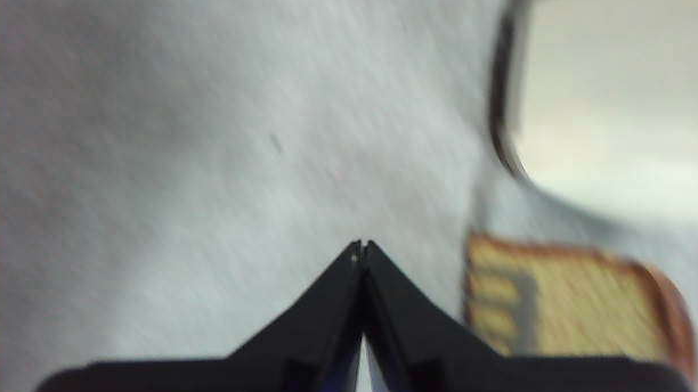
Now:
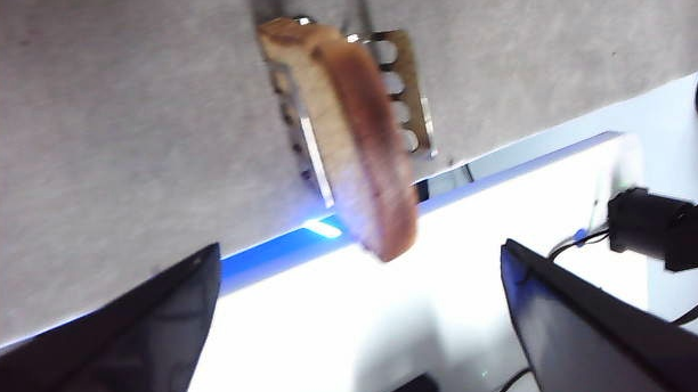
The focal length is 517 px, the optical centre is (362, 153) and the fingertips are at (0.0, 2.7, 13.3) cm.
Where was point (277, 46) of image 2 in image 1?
[516, 254]
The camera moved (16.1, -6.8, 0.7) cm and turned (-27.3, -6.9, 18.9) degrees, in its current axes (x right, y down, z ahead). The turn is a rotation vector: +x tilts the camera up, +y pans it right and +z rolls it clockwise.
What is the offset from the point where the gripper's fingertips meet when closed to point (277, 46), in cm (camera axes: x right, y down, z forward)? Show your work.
Match in image 1: (516, 254)
Lens distortion: small
Corrected for the turn = (516, 254) rotated by (27.3, 6.9, -18.9) degrees = (580, -68)
Disparity in x = 580 − 277 = 303 px
Pixels from centre = 580 − 362 = 218 px
Depth = (focal length × move right − pixels from centre × move ahead) / disparity = (517 × 16.1 − 218 × 0.7) / 303 = (8323.7 − 152.6) / 303 = 8171.1 / 303 = 27.0 cm
Right of the camera = (x − centre x) × depth / focal length = (277 − 362) × 27.0 / 517 = -4.4 cm
Down from the camera = (y − centre y) × depth / focal length = (46 − 153) × 27.0 / 517 = -5.6 cm
Offset = (right, down, depth) − fingertips = (-4.4, -5.6, 27.0) − (0.0, 2.7, 13.3) = (-4.4, -8.3, 13.7) cm
Would closing now pinch that exact spot? no
